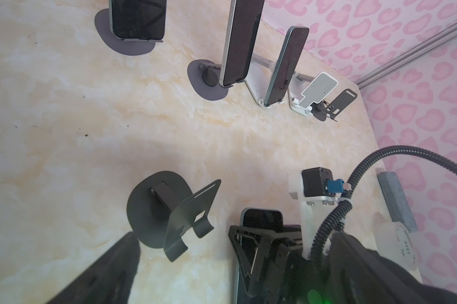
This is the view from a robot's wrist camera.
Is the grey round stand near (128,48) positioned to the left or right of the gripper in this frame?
left
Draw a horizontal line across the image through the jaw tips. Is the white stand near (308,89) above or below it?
above
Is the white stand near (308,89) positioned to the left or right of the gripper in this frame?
right
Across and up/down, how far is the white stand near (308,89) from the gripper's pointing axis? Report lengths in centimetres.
17.1 centimeters right, 5.7 centimeters down
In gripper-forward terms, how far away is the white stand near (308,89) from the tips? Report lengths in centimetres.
40.4 centimeters
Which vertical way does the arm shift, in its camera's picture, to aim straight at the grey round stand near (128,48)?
up
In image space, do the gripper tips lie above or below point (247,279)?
above
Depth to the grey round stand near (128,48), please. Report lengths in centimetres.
31.9 centimeters
